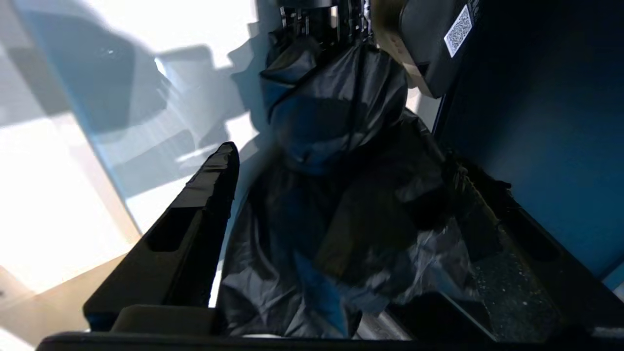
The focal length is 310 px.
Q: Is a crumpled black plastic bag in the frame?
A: Yep.
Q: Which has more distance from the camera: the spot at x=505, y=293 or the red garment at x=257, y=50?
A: I can't tell, because I don't see any red garment.
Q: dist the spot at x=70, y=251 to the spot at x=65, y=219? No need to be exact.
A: 0.04 m.
